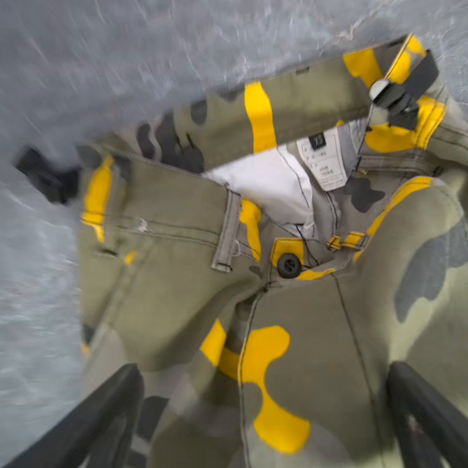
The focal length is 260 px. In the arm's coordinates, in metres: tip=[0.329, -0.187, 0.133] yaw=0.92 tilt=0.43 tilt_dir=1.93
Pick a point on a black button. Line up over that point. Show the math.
Black button: pixel (289, 266)
Spot straight below the gripper: (219, 281)
Offset right in the picture ≈ 0.048 m
Offset up in the picture ≈ 0.016 m
Picture right, in the arm's axes = (cos(yaw), sin(yaw)) = (cos(0.92), sin(0.92)) = (0.606, 0.796)
Picture up, in the arm's axes = (-sin(yaw), cos(yaw)) = (-0.796, 0.606)
Move = offset right × picture right + offset up × picture up = 0.048 × (0.606, 0.796) + 0.016 × (-0.796, 0.606) = (0.016, 0.048) m
Target = tip + move = (0.329, -0.187) + (0.016, 0.048) = (0.345, -0.139) m
Length of the move = √(0.016² + 0.048²) = 0.051 m
Lined up already (within 0.02 m)? 0.051 ≥ 0.02, so no
